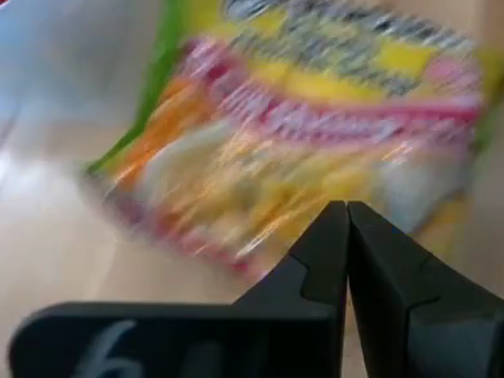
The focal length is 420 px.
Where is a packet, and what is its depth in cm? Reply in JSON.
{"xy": [298, 119], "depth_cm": 13.6}
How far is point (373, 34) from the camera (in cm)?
14.8
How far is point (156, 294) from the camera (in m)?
0.160
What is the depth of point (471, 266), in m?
0.139
